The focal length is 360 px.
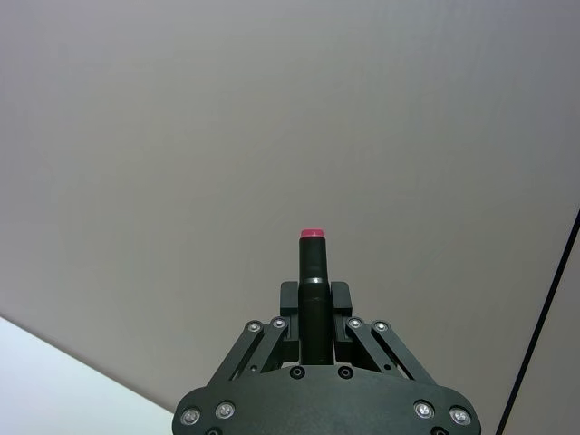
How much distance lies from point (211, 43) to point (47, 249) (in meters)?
0.320

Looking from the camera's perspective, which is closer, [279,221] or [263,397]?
[263,397]

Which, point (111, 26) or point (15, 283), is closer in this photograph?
point (111, 26)

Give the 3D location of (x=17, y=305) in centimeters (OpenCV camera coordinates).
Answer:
(-35.9, 11.6, 46.2)

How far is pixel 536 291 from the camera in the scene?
260 mm

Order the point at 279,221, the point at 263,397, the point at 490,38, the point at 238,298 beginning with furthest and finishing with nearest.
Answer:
1. the point at 238,298
2. the point at 279,221
3. the point at 490,38
4. the point at 263,397

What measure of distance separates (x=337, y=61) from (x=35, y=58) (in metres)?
0.362

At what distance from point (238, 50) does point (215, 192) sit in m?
0.133

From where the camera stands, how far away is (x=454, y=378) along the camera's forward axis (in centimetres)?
28.5

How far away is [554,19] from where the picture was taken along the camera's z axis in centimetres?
24.2

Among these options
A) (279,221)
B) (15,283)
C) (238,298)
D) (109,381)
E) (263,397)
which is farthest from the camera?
(15,283)

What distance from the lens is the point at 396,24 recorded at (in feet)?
0.910

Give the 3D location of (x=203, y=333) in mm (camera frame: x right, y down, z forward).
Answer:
(-91, 119, 366)

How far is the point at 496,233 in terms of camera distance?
10.50 inches

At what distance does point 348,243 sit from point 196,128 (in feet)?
0.604

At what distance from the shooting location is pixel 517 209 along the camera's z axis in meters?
0.260

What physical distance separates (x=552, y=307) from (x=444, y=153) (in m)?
0.138

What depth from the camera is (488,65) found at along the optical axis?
25.8cm

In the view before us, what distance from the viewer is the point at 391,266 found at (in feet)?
0.969

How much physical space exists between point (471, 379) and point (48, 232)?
478 millimetres

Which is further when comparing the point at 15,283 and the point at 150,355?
the point at 15,283

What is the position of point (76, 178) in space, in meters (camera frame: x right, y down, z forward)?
(-0.248, -0.044, 0.408)

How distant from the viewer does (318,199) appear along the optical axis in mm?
312
